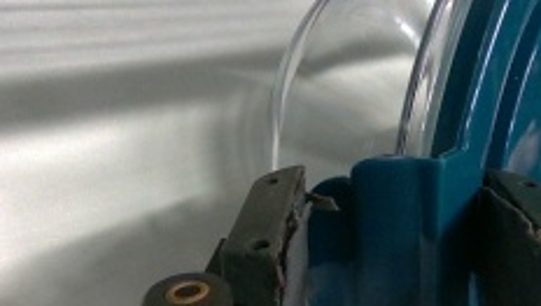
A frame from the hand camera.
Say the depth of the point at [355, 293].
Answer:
10.3 cm.
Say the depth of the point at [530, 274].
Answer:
7.2 cm.
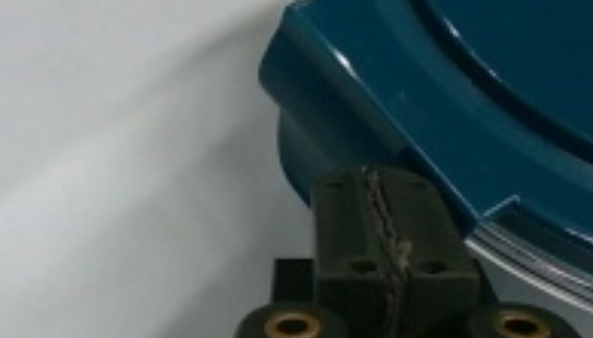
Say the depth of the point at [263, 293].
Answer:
15.5 cm.
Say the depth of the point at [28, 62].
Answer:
18.8 cm.
